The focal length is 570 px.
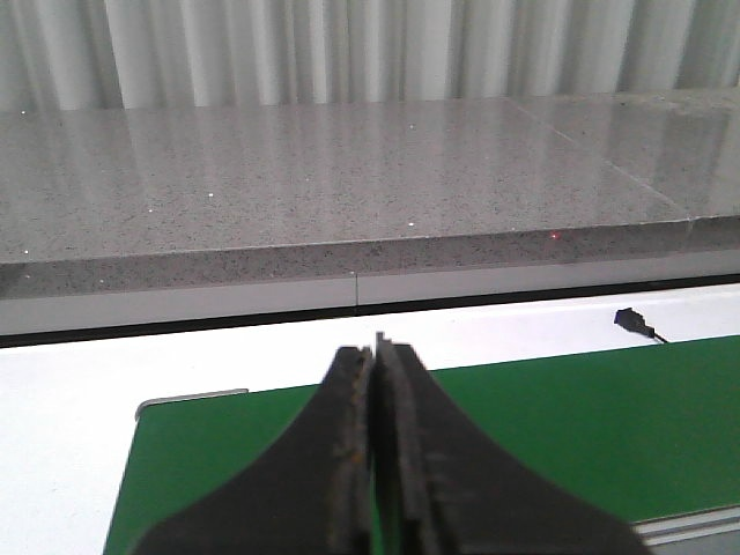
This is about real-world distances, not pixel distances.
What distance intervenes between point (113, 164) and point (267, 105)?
37.4cm

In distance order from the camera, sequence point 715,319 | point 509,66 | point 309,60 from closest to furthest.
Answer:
point 715,319
point 309,60
point 509,66

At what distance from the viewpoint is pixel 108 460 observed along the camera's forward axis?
0.45 metres

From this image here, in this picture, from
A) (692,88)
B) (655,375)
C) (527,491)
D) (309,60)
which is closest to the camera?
(527,491)

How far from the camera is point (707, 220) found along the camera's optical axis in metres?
0.64

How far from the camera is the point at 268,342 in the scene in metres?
0.59

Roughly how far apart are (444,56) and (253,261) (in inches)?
26.87

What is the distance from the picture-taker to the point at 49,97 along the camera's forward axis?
1.06 meters

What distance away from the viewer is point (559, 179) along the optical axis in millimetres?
742

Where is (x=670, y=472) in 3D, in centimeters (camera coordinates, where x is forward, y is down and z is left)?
(35.7, 13.8, -18.7)

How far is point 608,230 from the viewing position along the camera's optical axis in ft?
2.04

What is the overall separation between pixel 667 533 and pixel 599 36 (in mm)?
1029

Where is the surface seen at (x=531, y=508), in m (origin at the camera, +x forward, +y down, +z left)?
(0.063, 0.028, -0.018)

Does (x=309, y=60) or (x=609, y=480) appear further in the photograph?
(x=309, y=60)

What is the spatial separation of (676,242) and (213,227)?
518 millimetres

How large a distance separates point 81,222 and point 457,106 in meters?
0.72

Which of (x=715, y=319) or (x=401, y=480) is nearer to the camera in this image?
(x=401, y=480)

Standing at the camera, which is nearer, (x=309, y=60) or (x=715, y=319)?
(x=715, y=319)

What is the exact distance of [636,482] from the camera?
350 millimetres

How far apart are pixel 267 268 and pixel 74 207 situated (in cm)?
26.0

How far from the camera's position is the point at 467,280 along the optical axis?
64.1cm

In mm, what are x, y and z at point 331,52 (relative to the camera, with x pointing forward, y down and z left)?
(1061, -371, 74)

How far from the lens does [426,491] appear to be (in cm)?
6.9
